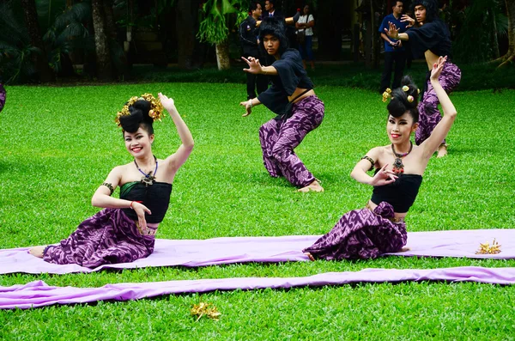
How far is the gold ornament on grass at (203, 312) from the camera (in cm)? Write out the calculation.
Opposite edges: (190, 314), (220, 312)
Physical size ≈ 16.1 cm
Apparent size = √((220 - 190)² + (314 - 312)²) = 30 px
Focal length ≈ 790 px
Depth = focal length × physical size / apparent size = 790 × 16.1 / 30 = 424.0 cm
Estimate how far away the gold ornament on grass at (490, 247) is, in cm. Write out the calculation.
Opposite edges: (475, 252), (501, 250)
Physical size ≈ 17.7 cm
Apparent size = √((501 - 475)² + (252 - 250)²) = 26 px
Depth = focal length × physical size / apparent size = 790 × 17.7 / 26 = 537.8 cm
